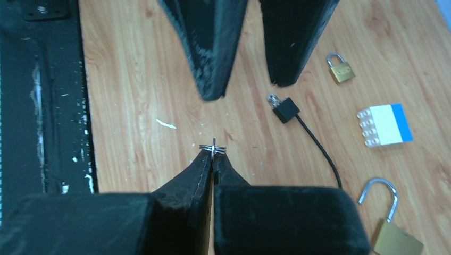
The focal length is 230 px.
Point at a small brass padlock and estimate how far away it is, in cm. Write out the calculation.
Pixel: (342, 71)
Edge pixels: (329, 71), (347, 62)
Span in pixels = sqrt((347 - 329)**2 + (71 - 62)**2) = 20 px
True span ~ 3.8 cm
Depth = focal length * true span / span in pixels = 230 * 3.8 / 20 = 43.7 cm
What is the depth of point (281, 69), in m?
0.111
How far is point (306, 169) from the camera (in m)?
0.366
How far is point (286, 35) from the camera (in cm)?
10.3
